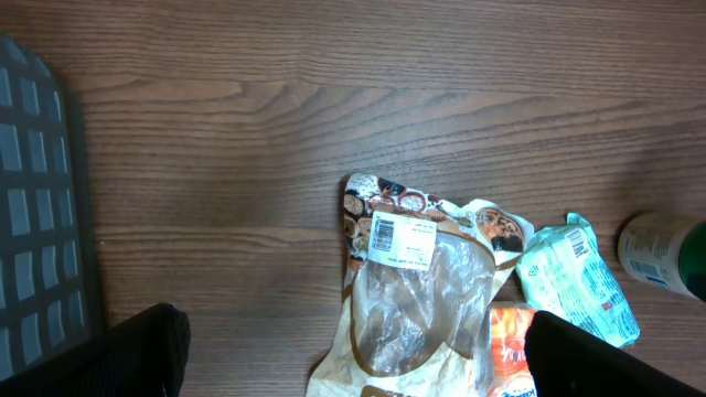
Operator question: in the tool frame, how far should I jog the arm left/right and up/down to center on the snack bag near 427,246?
55 mm right, then 78 mm down
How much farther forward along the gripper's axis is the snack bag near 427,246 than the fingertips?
156 mm
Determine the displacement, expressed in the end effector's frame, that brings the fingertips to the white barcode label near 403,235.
37 mm right, then 71 mm down, then 160 mm forward
